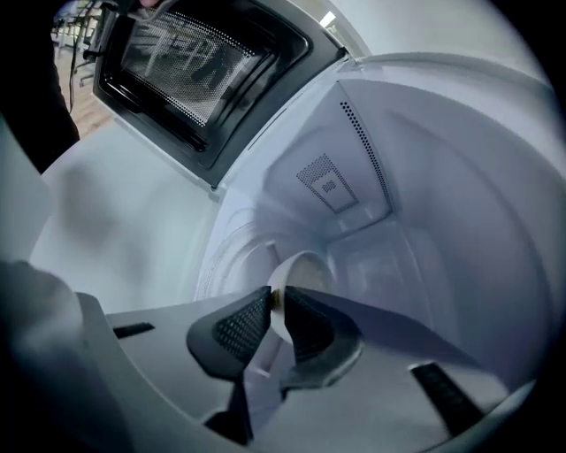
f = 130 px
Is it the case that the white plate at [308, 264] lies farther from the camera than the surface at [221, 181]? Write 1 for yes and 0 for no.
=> 0
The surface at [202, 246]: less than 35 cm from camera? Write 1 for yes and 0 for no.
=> 1
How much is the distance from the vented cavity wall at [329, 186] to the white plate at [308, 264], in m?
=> 0.133 m
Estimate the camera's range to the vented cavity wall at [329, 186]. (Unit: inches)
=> 8.0 in
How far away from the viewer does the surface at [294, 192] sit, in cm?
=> 20.3 cm
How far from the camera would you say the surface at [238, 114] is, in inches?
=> 4.7 in
